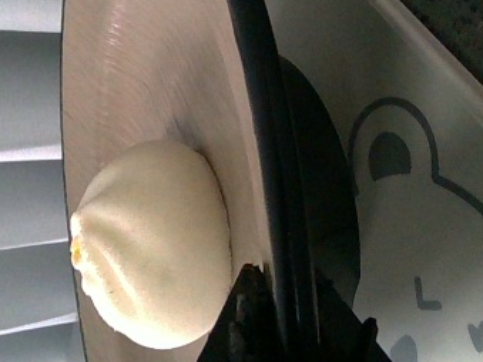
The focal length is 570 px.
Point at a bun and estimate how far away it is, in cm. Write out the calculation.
Pixel: (153, 240)
Edges: (123, 152), (182, 346)
Size in pixels = sqrt((182 - 123)**2 + (346 - 152)**2) = 203 px
Physical size ~ 5.6 cm
Depth = focal length * physical size / size in pixels = 570 * 5.6 / 203 = 15.7 cm
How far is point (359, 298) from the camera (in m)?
0.164
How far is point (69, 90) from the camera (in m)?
0.252
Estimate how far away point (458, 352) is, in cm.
13.2
